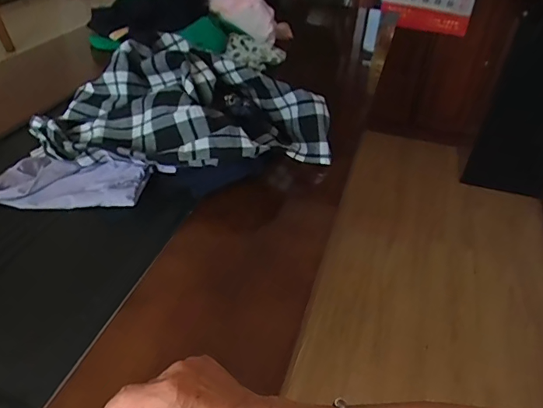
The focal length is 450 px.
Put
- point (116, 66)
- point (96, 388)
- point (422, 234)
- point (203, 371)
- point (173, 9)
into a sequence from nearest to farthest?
point (203, 371), point (96, 388), point (116, 66), point (173, 9), point (422, 234)

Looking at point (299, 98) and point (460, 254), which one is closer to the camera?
point (299, 98)

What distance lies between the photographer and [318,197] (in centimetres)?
75.7

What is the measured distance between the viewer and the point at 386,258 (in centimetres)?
179.8

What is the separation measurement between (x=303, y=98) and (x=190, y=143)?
0.686 ft

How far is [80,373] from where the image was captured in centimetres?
40.9

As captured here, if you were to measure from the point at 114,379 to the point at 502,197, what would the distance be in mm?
1795

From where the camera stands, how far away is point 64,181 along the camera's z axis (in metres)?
0.637

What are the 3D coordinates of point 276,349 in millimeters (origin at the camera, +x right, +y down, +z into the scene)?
(6, 162, 501)

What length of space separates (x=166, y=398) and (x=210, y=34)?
85.0cm

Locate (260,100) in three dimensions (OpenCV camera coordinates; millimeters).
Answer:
(-17, -168, 739)

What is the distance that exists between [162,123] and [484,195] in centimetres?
158.5

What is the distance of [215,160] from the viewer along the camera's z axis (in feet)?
1.944

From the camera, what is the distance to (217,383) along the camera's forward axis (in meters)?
0.357

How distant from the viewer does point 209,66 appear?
0.701 metres

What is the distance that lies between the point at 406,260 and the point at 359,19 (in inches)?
40.41

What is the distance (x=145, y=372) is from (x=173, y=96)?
37.8 centimetres

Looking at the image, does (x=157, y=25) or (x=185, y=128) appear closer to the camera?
(x=185, y=128)

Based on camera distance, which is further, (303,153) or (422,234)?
(422,234)

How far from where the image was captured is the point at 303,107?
27.83 inches

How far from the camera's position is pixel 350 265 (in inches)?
72.64

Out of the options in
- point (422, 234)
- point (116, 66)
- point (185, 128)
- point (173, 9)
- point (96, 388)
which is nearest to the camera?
point (96, 388)

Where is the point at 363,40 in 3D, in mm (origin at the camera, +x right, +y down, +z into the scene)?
(419, -740, 2054)
